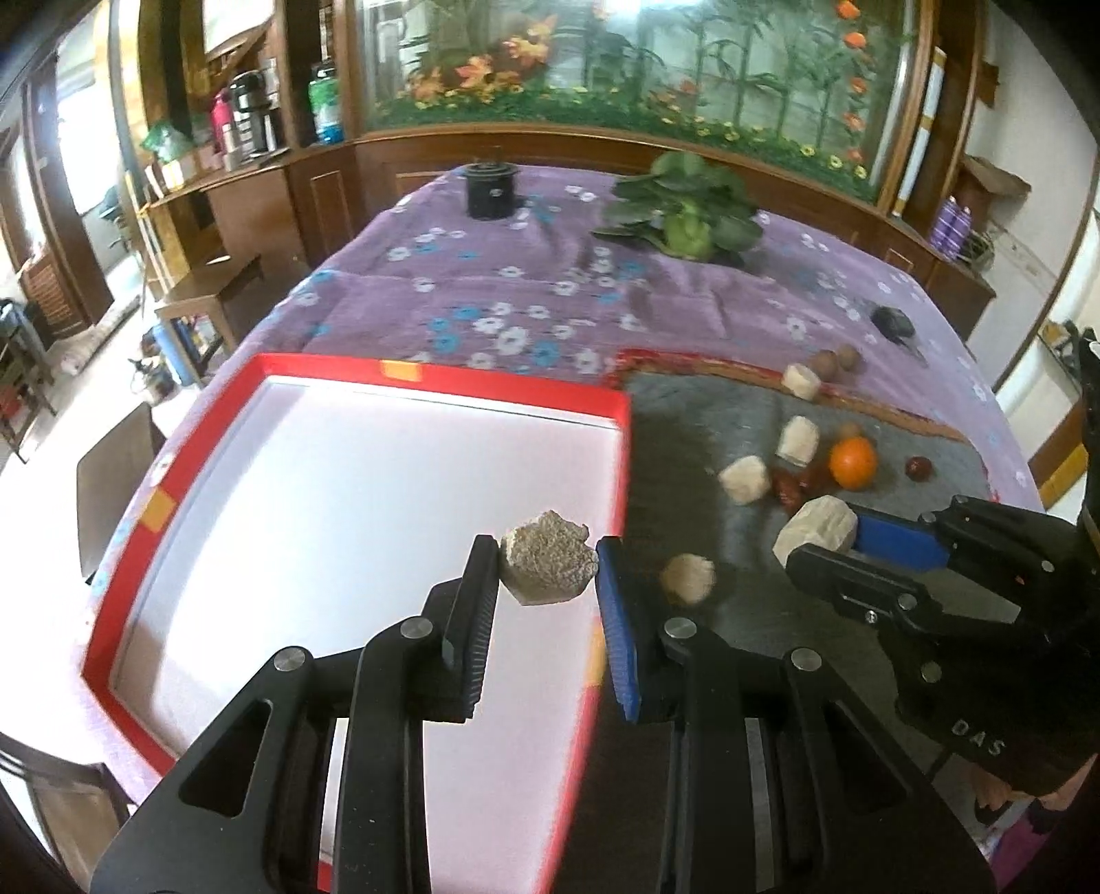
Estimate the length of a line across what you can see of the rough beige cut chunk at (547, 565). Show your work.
Physical size ≈ 2.5 cm
Opposite edges: (533, 517), (559, 602)
Apparent size = √((559 − 533)² + (602 − 517)²) = 89 px
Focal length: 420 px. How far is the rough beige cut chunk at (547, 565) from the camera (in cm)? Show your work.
Distance = focal length × physical size / apparent size = 420 × 2.5 / 89 = 11.8 cm
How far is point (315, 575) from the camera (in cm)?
17.9
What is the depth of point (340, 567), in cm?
18.2
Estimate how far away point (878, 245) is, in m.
1.022
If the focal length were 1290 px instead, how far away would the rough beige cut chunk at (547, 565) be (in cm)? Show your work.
Distance = focal length × physical size / apparent size = 1290 × 2.5 / 89 = 36.2 cm
